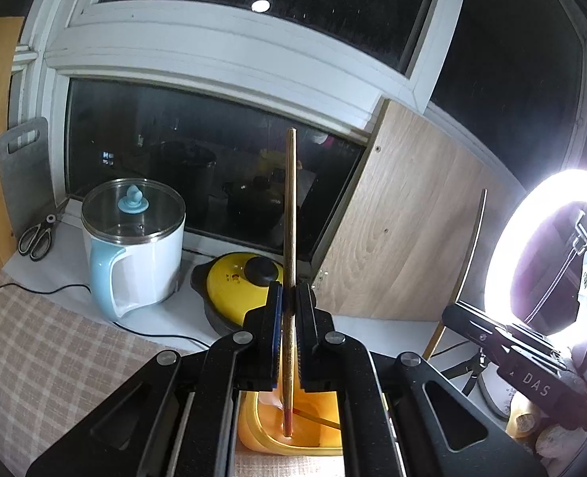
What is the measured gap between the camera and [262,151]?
0.415m

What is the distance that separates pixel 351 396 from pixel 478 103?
60.6 centimetres

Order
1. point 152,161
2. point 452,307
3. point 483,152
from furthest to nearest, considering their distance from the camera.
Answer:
point 483,152
point 152,161
point 452,307

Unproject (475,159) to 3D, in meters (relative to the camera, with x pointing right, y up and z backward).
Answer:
(0.357, 0.149, -0.364)

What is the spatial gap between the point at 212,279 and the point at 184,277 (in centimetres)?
12.0

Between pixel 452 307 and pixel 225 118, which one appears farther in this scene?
pixel 225 118

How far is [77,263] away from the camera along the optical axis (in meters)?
0.318

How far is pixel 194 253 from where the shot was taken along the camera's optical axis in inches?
18.71

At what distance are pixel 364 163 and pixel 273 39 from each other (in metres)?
0.231

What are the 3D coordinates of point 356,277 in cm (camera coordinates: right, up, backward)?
(11.9, -7.3, -44.7)

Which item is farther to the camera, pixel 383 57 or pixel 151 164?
pixel 151 164

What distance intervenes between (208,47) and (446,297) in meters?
0.723

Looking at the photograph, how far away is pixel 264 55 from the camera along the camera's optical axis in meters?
0.271

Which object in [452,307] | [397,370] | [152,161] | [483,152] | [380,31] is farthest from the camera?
[483,152]

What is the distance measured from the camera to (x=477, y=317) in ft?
0.425

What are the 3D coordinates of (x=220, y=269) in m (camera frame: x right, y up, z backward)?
(-0.107, -0.046, -0.349)

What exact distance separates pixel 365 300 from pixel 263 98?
41.8cm

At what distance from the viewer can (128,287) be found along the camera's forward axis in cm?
27.9

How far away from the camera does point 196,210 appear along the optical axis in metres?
0.473

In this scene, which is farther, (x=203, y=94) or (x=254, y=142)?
(x=254, y=142)

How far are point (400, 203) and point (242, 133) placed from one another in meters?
0.296

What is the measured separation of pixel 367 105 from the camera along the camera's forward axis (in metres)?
0.325

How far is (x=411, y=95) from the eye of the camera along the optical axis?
1.058ft
